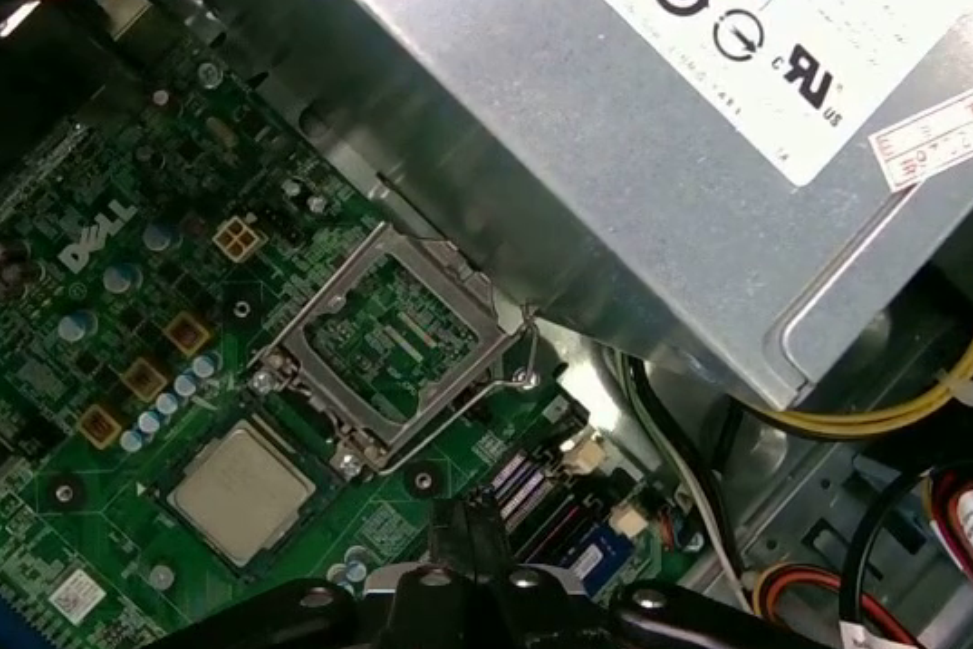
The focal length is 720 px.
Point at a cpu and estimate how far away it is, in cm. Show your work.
Position in the image: (240, 494)
Endpoints: (202, 449), (286, 532)
Apparent size = sqrt((286 - 202)**2 + (532 - 449)**2) = 118 px
Actual size ~ 3.5 cm
Depth = focal length * actual size / apparent size = 720 * 3.5 / 118 = 21.4 cm
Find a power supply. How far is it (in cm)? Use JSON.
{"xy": [607, 40], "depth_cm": 7.8}
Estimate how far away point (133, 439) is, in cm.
20.3
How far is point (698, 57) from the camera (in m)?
0.078
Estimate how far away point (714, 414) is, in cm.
23.5
